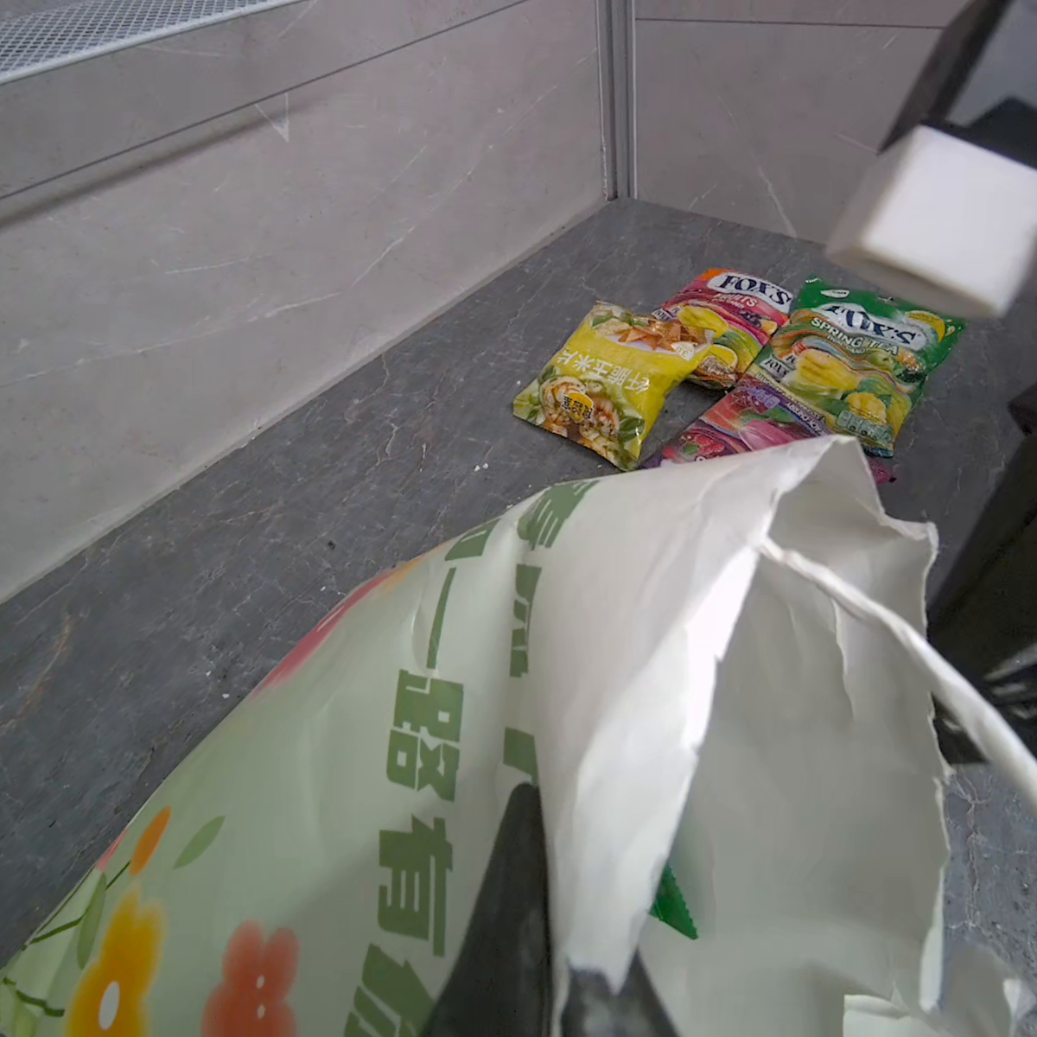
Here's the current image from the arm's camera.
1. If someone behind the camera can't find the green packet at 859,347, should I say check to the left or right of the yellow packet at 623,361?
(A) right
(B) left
(A)
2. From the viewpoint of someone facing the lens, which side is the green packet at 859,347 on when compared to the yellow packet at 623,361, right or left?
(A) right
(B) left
(B)
